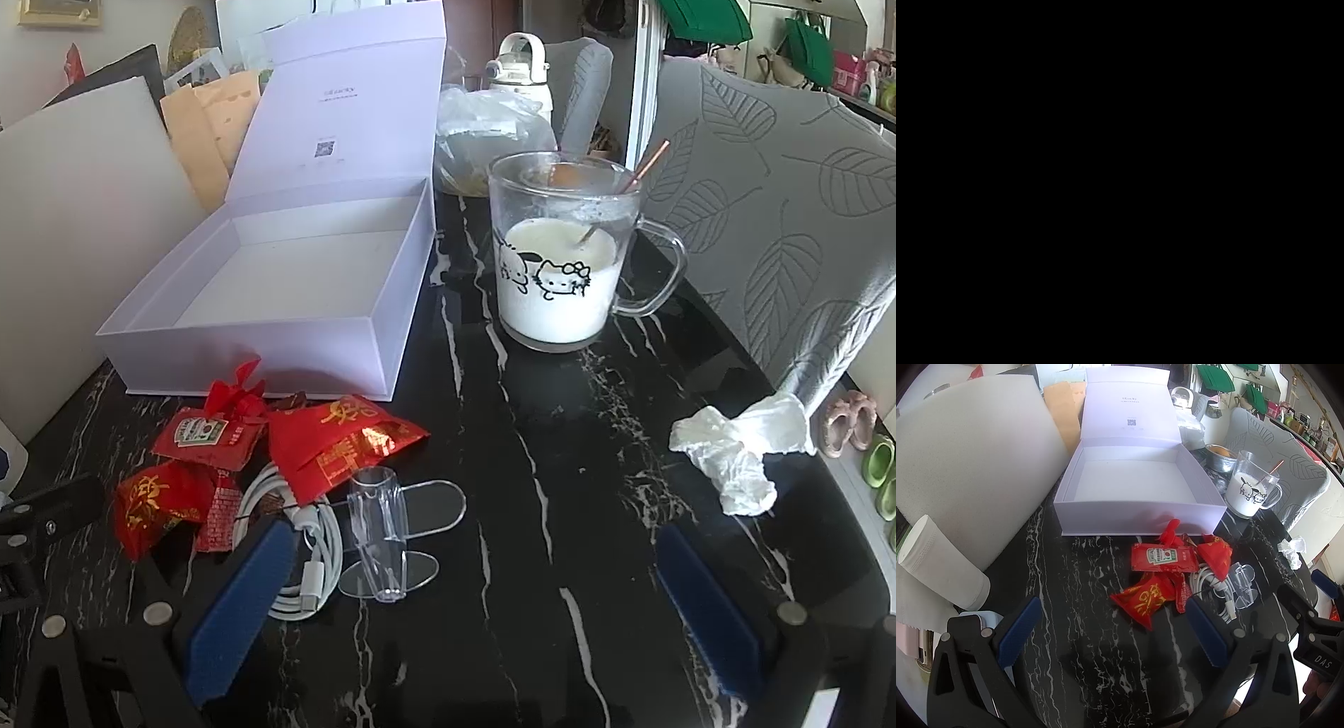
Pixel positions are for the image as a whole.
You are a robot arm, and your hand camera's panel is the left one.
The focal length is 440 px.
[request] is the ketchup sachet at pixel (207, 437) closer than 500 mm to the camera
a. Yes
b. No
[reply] a.
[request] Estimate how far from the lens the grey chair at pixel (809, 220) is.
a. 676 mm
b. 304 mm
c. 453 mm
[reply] b.
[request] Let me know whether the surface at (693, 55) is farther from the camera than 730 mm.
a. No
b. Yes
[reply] b.
